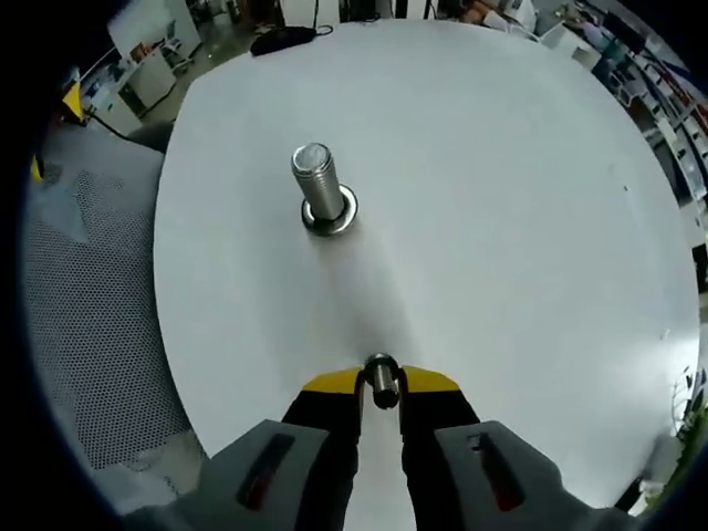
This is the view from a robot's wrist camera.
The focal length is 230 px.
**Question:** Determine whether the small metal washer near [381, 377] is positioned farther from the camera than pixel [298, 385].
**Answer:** no

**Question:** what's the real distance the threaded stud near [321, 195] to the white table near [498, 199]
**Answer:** 13.6 cm

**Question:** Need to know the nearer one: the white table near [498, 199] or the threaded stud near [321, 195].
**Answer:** The threaded stud, by the look of it.

